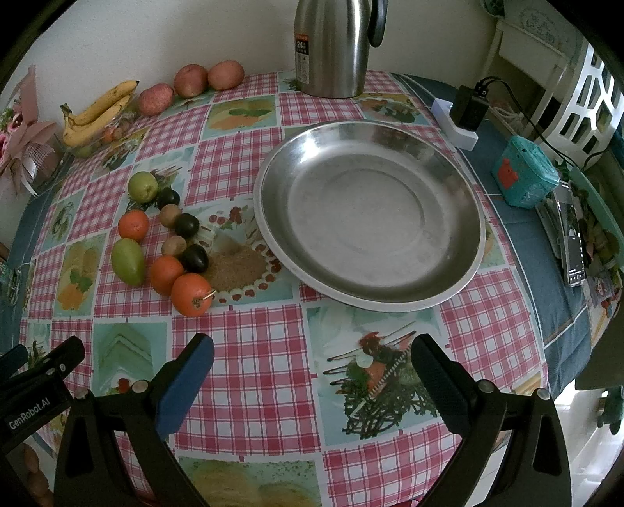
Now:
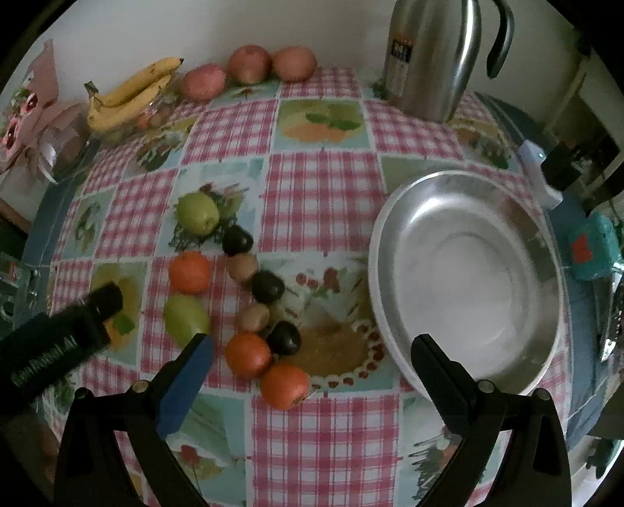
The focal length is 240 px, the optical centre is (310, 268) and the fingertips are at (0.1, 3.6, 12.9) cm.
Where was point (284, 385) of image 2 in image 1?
[186, 287]
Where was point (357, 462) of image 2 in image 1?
[266, 378]
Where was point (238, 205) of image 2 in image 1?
[173, 179]
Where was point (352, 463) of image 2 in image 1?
[261, 379]
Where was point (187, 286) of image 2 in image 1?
[128, 230]
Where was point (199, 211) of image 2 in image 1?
[142, 181]
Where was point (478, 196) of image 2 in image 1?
[369, 139]
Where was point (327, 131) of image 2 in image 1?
[243, 119]
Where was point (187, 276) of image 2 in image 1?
[129, 224]
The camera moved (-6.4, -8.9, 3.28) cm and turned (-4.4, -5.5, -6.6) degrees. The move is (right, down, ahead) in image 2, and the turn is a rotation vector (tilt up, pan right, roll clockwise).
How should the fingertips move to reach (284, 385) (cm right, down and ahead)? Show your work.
Match in image 1: (186, 287)
Lens distortion: too large to triangulate
Depth by eye: about 14.7 cm
Right of the camera: about -1.8 cm
Down from the camera: about 7.9 cm
Offset = (right, down, depth) - fingertips = (-1.8, 7.9, 14.7) - (0.1, 3.6, 12.9) = (-1.9, 4.3, 1.8) cm
Between the fingers? no
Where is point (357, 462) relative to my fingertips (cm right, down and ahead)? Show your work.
Match in image 1: (266, 378)
Lens distortion: too large to triangulate
Depth by eye: about 14.4 cm
Right of the camera: about 3.8 cm
Down from the camera: about 15.8 cm
Offset = (right, down, depth) - fingertips = (3.8, 15.8, 14.4) - (0.1, 3.6, 12.9) = (3.7, 12.2, 1.5) cm
Between the fingers? no
